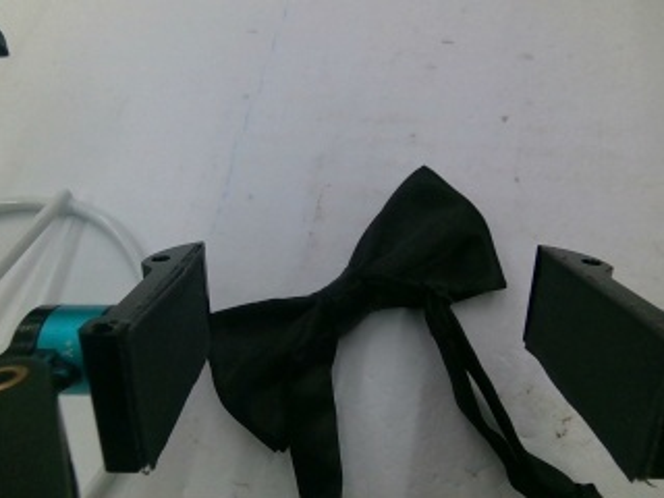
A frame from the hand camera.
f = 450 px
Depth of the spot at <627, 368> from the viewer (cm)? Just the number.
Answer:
7.4
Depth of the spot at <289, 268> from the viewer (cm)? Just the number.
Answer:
16.1
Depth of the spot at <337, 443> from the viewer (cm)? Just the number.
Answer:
13.1
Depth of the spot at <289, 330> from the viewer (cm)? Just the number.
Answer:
13.7
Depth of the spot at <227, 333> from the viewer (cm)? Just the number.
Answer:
13.9
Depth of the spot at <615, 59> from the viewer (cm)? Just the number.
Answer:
17.5
